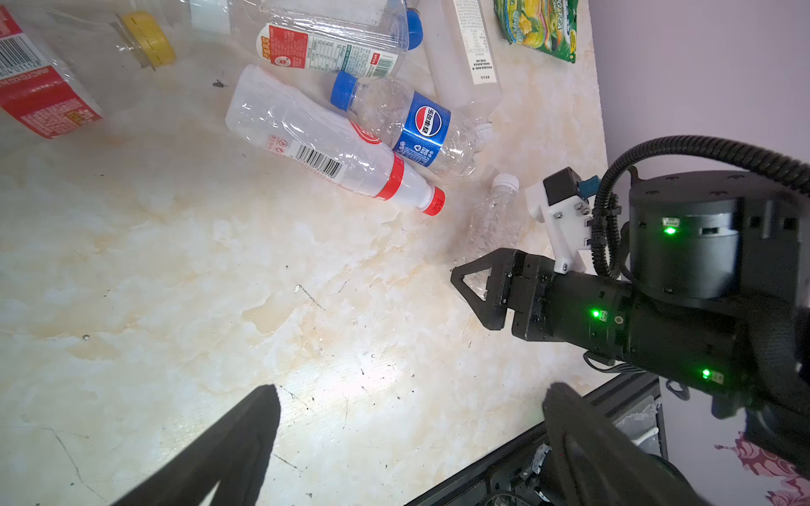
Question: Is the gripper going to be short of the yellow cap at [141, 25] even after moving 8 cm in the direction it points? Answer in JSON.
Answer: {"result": true}

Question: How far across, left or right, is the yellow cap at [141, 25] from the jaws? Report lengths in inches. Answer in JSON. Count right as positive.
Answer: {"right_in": -7.0}

